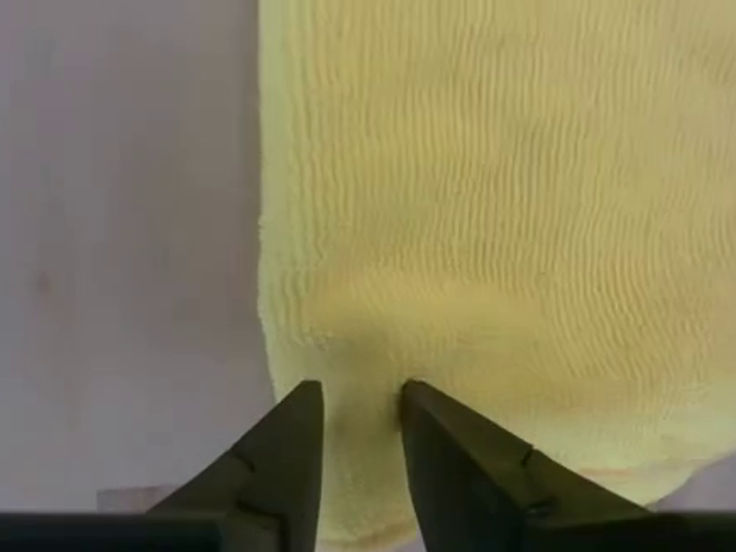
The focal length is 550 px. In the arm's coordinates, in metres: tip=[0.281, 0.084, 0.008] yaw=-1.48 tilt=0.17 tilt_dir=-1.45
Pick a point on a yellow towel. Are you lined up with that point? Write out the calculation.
Yellow towel: pixel (359, 361)
Going straight down, the gripper lands at: (350, 375)
Gap right in the image ≈ 0.001 m
Gap up in the image ≈ 0.003 m
Image right, in the arm's axes = (cos(yaw), sin(yaw)) = (cos(-1.48), sin(-1.48)) = (0.091, -0.996)
Image up, in the arm's axes = (-sin(yaw), cos(yaw)) = (0.996, 0.091)
Move = gap right · image right + gap up · image up = 0.001 · (0.091, -0.996) + 0.003 · (0.996, 0.091) = (0.003, -0.001) m
Target = tip + move = (0.281, 0.084) + (0.003, -0.001) = (0.284, 0.083) m
Distance to move = √(0.003² + (-0.001)²) = 0.003 m
Lined up (within 0.02 m)? 0.003 < 0.02, so yes
